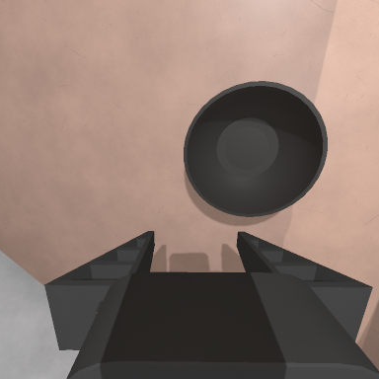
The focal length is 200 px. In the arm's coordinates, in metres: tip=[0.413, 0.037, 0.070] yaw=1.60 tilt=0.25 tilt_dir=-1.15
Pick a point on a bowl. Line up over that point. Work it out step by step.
Bowl: pixel (254, 149)
Where the gripper would land: (208, 194)
Error right in the picture ≈ 0.043 m
Error up in the picture ≈ 0.053 m
Picture right, in the arm's axes = (cos(yaw), sin(yaw)) = (cos(1.60), sin(1.60)) = (-0.029, 1.000)
Picture up, in the arm's axes = (-sin(yaw), cos(yaw)) = (-1.000, -0.029)
Move = error right × picture right + error up × picture up = 0.043 × (-0.029, 1.000) + 0.053 × (-1.000, -0.029) = (-0.054, 0.041) m
Goal = tip + move = (0.413, 0.037) + (-0.054, 0.041) = (0.359, 0.078) m
Length of the move = √((-0.054)² + 0.041²) = 0.068 m
Lined up already (within 0.02 m)? 0.068 ≥ 0.02, so no
